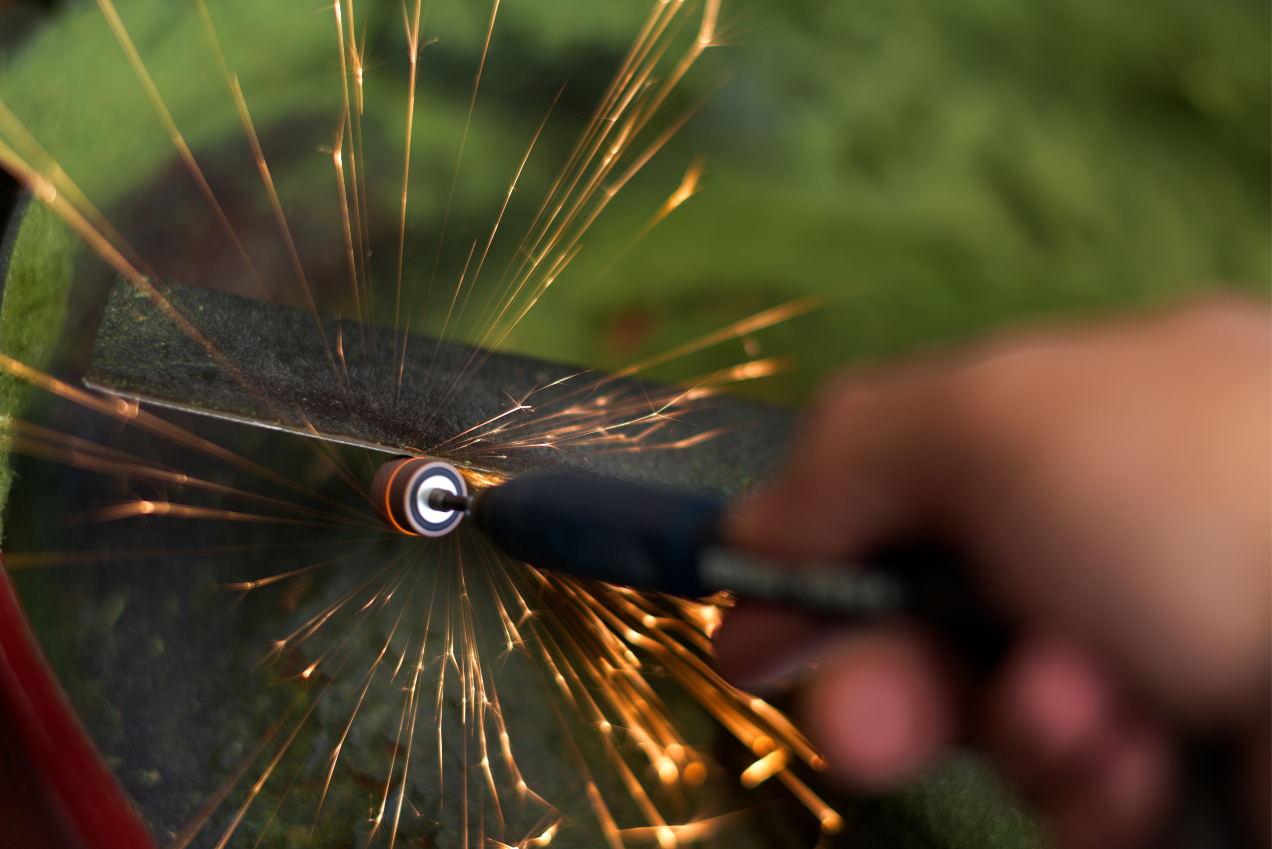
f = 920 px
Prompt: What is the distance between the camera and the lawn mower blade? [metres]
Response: 0.189

